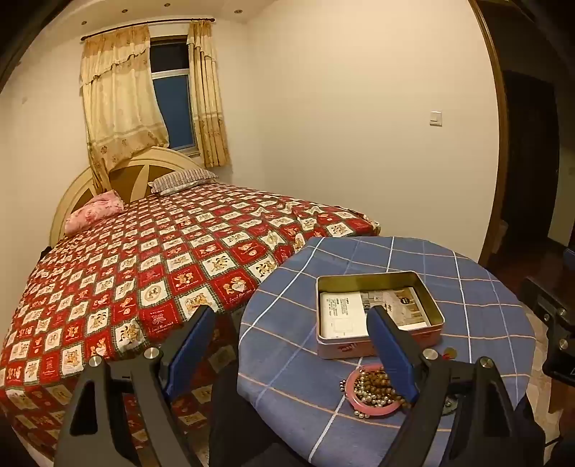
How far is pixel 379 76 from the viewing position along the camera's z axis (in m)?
1.129

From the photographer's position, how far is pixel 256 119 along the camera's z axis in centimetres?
233.3

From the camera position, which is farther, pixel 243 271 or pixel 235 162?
pixel 235 162

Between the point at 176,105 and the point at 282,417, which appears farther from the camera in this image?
the point at 176,105

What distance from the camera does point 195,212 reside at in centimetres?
107.4

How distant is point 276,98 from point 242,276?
2196 millimetres

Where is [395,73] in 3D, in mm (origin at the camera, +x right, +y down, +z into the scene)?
(728, -1192, 1030)

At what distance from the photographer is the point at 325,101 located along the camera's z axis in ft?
5.154

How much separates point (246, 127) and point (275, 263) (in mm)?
2378

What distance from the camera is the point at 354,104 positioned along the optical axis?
139.3 centimetres

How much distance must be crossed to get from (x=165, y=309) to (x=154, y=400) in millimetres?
449

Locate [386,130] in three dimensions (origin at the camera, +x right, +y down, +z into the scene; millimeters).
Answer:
(688, -838, 1310)

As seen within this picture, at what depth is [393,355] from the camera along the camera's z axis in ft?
0.258

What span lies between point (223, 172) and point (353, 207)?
4.979ft

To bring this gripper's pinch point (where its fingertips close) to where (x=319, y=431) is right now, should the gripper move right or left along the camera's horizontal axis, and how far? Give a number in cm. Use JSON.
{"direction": "right", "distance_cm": 3.5}

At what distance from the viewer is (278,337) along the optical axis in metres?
0.334

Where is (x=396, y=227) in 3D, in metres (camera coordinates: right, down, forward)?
(0.829, -0.155, 1.578)

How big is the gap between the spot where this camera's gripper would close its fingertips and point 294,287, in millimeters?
323

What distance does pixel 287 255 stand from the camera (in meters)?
0.588

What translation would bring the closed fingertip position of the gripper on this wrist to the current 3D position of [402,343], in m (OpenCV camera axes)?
(0.047, 0.005, -0.053)

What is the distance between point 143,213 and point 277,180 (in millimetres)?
1600

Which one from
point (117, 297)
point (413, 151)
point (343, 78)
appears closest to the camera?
point (117, 297)

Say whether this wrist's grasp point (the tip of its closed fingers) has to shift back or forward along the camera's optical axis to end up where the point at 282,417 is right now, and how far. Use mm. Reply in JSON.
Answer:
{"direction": "forward", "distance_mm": 76}

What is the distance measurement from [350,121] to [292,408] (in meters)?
1.813

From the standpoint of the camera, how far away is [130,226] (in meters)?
1.031

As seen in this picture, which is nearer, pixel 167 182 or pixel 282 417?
pixel 282 417

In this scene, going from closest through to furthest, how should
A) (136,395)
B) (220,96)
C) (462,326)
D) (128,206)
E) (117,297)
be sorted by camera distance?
(136,395), (462,326), (117,297), (128,206), (220,96)
